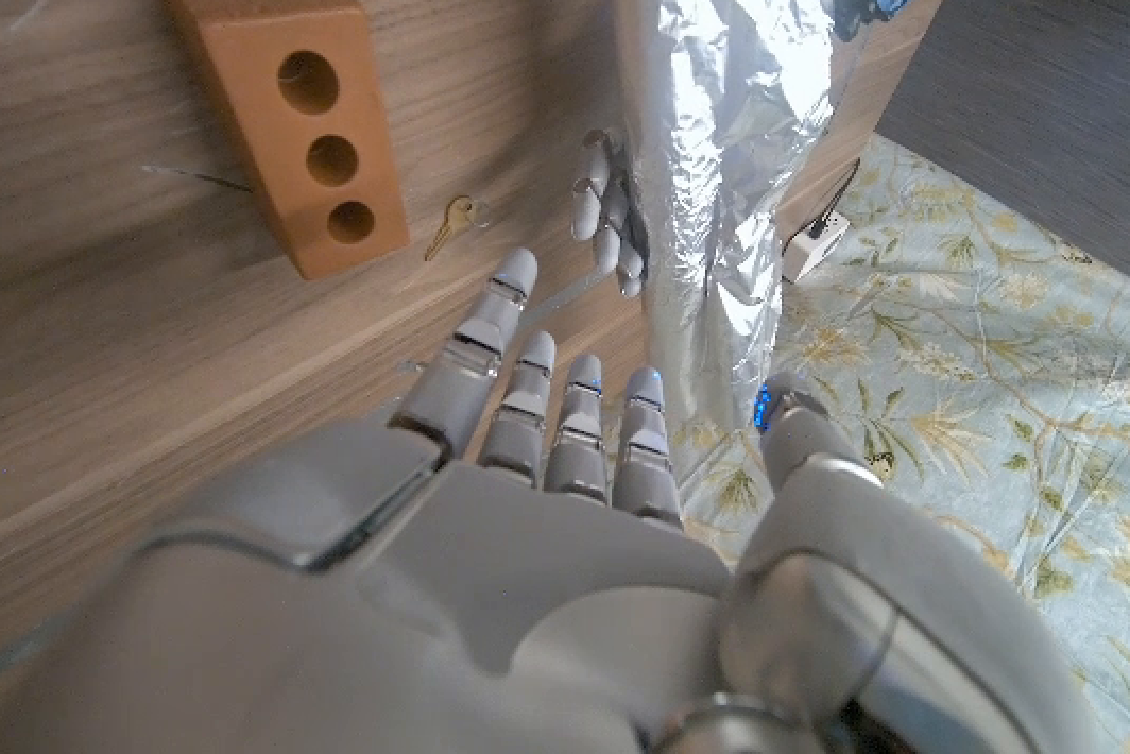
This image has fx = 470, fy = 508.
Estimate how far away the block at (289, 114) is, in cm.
16.8
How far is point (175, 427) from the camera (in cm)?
26.1
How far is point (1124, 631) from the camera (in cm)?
51.6
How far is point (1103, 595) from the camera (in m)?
0.529
